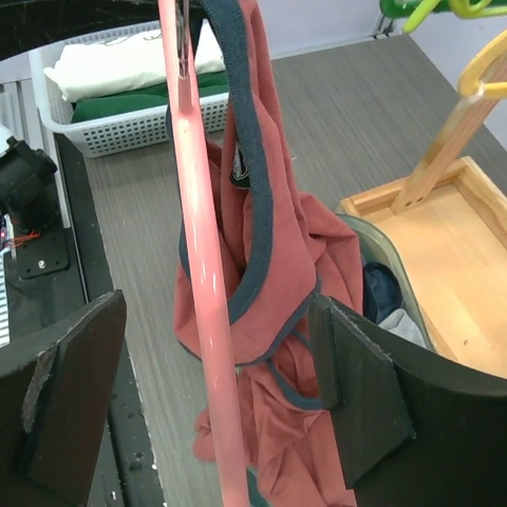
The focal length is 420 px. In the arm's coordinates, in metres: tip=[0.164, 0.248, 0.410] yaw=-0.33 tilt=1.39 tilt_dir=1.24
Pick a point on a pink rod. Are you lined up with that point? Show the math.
Pink rod: at (185, 102)
Spot straight below the gripper: (217, 302)
Gap right in the picture ≈ -0.014 m
Gap up in the picture ≈ 0.067 m
Picture right, in the arm's axes = (cos(yaw), sin(yaw)) = (cos(-0.33), sin(-0.33)) = (0.946, -0.324)
Picture up, in the arm's axes = (-sin(yaw), cos(yaw)) = (0.324, 0.946)
Move = gap right × picture right + gap up × picture up = -0.014 × (0.946, -0.324) + 0.067 × (0.324, 0.946) = (0.008, 0.068) m
New position = tip + move = (0.164, 0.248) + (0.008, 0.068) = (0.172, 0.316) m
Length of the move = √(0.008² + 0.068²) = 0.068 m
Lined up (within 0.02 m)? 0.068 ≥ 0.02, so no
